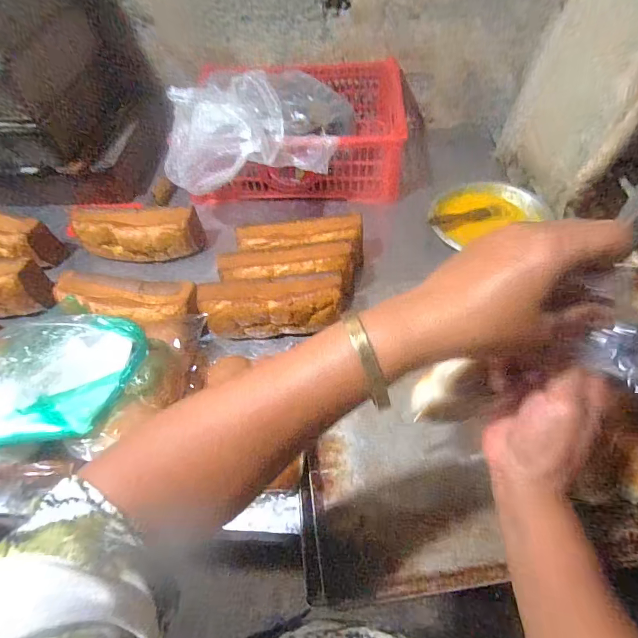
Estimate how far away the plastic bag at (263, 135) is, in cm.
72.4
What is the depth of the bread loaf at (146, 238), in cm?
72.9
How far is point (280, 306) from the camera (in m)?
0.569
